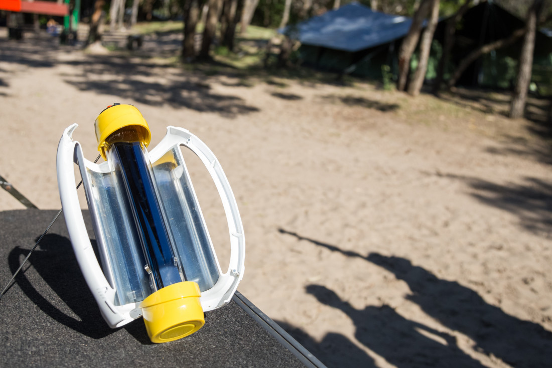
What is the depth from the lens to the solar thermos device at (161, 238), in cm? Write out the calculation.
Edges: (119, 103), (119, 327)
Real span across the line of sight: about 35.1 cm
Span in the image = 327 - 103 = 224 px
Focal length: about 590 px
Distance from the camera = focal length * real span / span in the image = 590 * 35.1 / 224 = 92.5 cm
